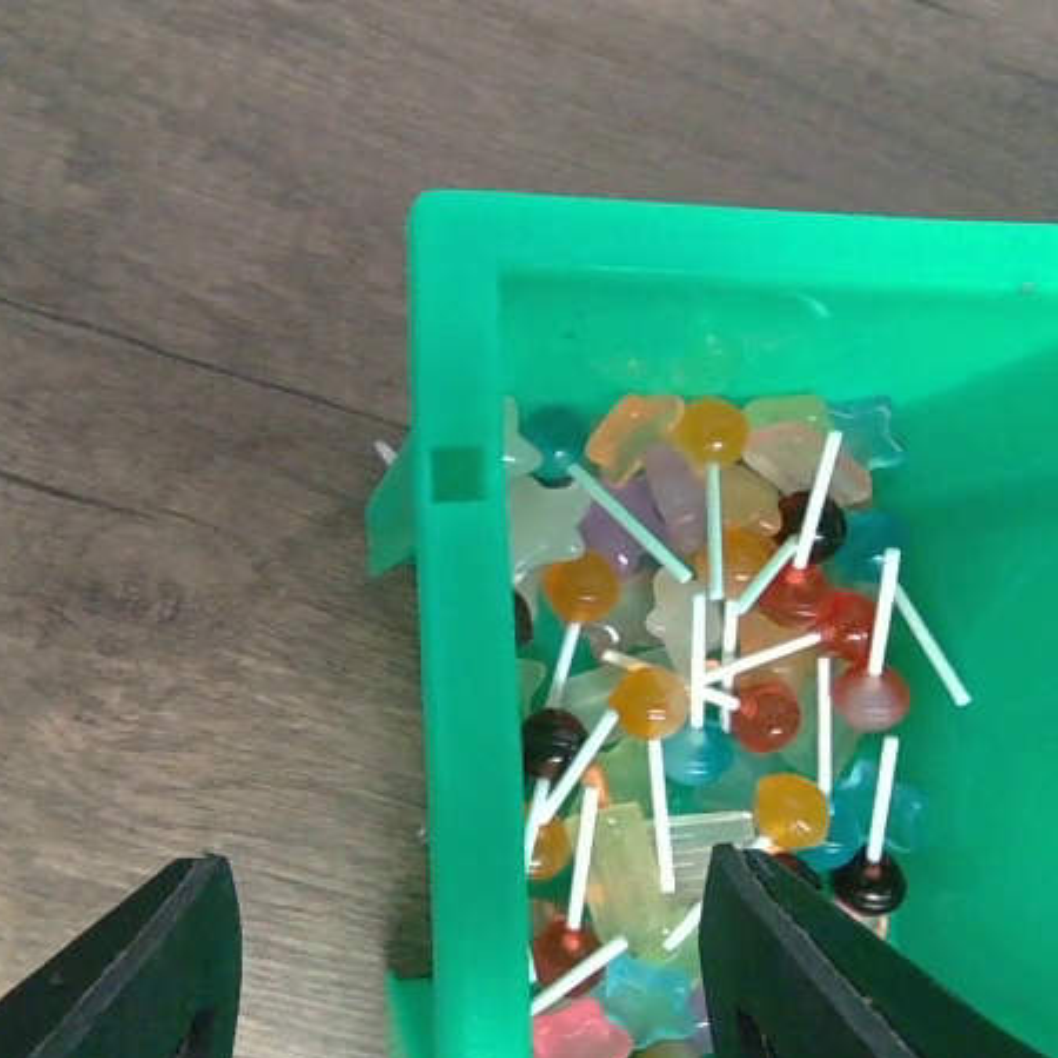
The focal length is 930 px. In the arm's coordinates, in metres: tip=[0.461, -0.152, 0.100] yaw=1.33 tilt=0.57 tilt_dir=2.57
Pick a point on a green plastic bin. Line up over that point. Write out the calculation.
Green plastic bin: pixel (1040, 351)
Going straight down, the gripper lands at: (454, 884)
Gap right in the picture ~ 0.103 m
Gap up in the picture ~ 0.076 m
Picture right, in the arm's axes = (cos(yaw), sin(yaw)) = (cos(1.33), sin(1.33)) = (0.238, 0.971)
Picture up, in the arm's axes = (-sin(yaw), cos(yaw)) = (-0.971, 0.238)
Move = gap right * picture right + gap up * picture up = 0.103 * (0.238, 0.971) + 0.076 * (-0.971, 0.238) = (-0.049, 0.118) m
New position = tip + move = (0.461, -0.152) + (-0.049, 0.118) = (0.412, -0.034) m
Distance to move = sqrt((-0.049)**2 + 0.118**2) = 0.128 m
Lined up before the move (within 0.02 m)? 0.128 >= 0.02, so no
